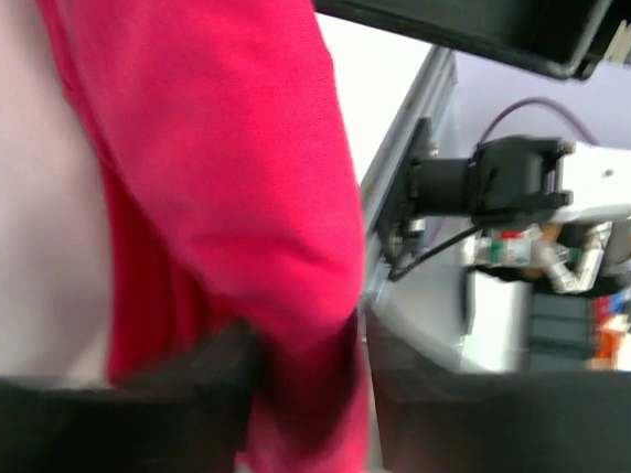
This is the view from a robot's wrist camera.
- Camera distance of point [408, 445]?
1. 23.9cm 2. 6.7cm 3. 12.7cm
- 2.
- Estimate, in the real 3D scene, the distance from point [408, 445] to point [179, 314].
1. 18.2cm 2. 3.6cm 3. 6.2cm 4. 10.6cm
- 4.
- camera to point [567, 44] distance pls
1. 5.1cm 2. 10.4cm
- 2.
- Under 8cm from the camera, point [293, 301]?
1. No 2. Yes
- 1.
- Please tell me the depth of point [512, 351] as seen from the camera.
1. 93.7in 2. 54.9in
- 1.
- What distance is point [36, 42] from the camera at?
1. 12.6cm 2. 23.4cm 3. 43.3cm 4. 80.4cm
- 1.
